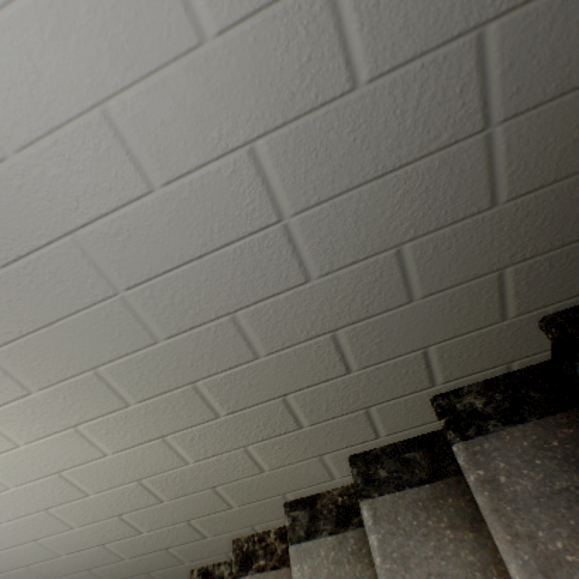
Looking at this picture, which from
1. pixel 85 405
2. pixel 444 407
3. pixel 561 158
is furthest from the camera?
pixel 444 407

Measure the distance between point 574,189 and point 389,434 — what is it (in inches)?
32.1

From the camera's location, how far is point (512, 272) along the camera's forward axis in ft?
3.63

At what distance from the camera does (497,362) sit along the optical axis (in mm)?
1282

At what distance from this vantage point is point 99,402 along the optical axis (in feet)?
3.87

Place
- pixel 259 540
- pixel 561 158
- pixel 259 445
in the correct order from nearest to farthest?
pixel 561 158 < pixel 259 445 < pixel 259 540

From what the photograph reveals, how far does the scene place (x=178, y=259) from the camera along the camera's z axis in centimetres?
97

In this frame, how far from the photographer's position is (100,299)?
0.99 meters

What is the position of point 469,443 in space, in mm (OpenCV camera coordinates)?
(464, 407, 1184)

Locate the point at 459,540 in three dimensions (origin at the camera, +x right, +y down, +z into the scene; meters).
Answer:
(0.45, 0.67, 1.16)

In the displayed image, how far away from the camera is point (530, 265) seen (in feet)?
3.61

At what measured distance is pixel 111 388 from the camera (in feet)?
3.79

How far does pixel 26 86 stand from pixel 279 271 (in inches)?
22.4

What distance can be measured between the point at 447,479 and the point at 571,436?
0.35 m

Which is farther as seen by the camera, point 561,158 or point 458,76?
point 561,158

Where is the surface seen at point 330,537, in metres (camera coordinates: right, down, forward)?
(0.14, 0.84, 1.44)

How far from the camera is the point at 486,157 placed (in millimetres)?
939

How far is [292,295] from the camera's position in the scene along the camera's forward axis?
1.06 meters

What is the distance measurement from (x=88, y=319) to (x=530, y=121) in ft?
3.21

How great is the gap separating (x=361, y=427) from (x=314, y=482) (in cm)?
33

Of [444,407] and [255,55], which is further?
[444,407]

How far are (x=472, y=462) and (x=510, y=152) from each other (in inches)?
28.3

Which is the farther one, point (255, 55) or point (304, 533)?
point (304, 533)
